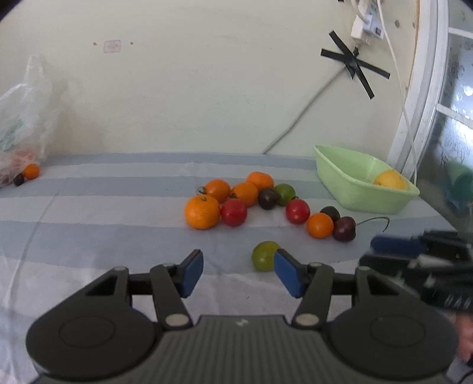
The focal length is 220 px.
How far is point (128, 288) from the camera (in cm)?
8.0
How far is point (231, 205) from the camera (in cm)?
22.4
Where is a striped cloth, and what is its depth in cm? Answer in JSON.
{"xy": [94, 214], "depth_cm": 21.5}
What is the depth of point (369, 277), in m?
0.082
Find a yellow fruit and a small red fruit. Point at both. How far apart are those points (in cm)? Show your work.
Yellow fruit: pixel (391, 179), depth ≈ 28.8 cm
Small red fruit: pixel (233, 212), depth ≈ 22.2 cm
Gap in the image plane ≈ 24.8 cm
Depth gap = 28.8 - 22.2 = 6.6 cm
Straight-line distance = √(gap in the image plane² + depth gap²) = √(24.8² + 6.6²) = 25.7 cm
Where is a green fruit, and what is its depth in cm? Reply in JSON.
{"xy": [263, 252], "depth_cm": 18.1}
